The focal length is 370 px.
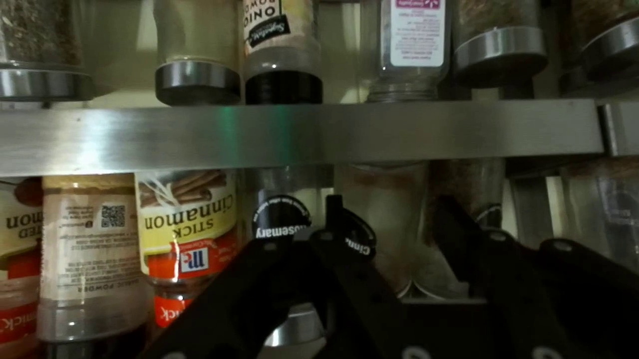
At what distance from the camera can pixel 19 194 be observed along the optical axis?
166mm

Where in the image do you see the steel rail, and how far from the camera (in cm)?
(299, 135), 14.4 cm

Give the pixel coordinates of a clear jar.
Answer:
(384,215)

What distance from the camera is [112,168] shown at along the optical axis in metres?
0.133

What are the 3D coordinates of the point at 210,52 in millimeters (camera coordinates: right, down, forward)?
(-56, -66, 188)

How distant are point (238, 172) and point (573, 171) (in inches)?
7.19

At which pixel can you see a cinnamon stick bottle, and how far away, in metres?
(187, 220), 0.157 metres

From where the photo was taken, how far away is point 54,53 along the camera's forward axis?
0.589 feet

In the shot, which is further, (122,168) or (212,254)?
(212,254)

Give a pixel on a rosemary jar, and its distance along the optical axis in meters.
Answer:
(279, 220), 0.171 meters

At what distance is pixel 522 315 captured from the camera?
83 mm

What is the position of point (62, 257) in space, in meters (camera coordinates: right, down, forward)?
(-0.112, 0.033, 0.159)

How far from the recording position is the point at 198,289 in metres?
0.097

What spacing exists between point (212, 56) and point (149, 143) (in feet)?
0.238

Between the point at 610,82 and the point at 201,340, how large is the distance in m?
0.252

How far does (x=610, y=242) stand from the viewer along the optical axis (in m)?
0.194

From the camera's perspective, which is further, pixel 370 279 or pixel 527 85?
pixel 527 85

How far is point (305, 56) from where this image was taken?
191 mm

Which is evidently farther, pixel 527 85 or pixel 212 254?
pixel 527 85

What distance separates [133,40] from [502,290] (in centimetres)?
23.6

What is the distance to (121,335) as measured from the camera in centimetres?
16.6
